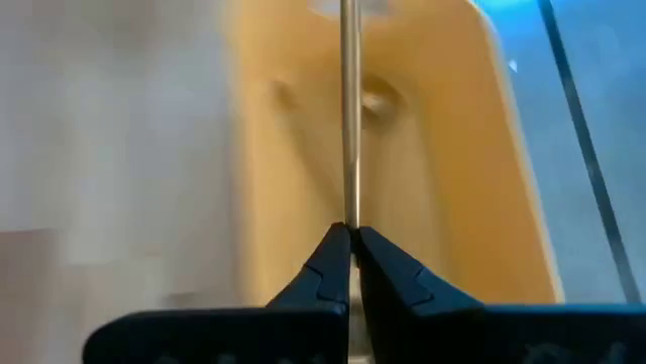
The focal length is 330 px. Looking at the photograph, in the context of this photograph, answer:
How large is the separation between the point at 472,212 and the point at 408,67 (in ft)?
0.355

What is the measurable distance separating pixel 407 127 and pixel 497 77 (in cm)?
6.9

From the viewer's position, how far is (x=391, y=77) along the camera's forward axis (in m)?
0.237

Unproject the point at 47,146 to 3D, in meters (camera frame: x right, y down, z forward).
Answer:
(-0.167, -0.021, 0.192)

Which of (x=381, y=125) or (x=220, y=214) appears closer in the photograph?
(x=220, y=214)

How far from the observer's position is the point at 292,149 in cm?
22.2

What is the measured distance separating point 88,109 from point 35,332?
0.419 ft

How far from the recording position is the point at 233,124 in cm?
22.1

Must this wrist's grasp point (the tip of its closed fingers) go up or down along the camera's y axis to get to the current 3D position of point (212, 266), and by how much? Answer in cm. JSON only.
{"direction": "down", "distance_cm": 3.3}

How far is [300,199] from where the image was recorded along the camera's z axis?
0.215 metres

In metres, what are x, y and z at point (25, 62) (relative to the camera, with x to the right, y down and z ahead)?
(-0.187, -0.073, 0.199)

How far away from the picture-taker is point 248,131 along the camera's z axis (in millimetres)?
218

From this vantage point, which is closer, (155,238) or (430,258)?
(155,238)

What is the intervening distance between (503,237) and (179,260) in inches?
7.59

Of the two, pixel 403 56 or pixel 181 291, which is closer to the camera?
pixel 181 291

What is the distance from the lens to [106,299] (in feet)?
0.597

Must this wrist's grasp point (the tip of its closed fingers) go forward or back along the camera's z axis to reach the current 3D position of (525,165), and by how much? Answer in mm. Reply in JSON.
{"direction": "forward", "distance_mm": 66}

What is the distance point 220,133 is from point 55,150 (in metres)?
0.095

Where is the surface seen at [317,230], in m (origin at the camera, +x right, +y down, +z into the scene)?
(-0.008, 0.031, 0.213)

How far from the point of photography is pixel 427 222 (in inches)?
9.04

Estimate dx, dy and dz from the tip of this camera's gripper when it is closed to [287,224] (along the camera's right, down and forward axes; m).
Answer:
(-0.038, 0.009, 0.100)

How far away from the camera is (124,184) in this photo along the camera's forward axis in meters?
0.197

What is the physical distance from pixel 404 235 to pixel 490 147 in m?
0.078

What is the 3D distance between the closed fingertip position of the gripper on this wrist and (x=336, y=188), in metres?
0.115

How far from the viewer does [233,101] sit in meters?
0.224
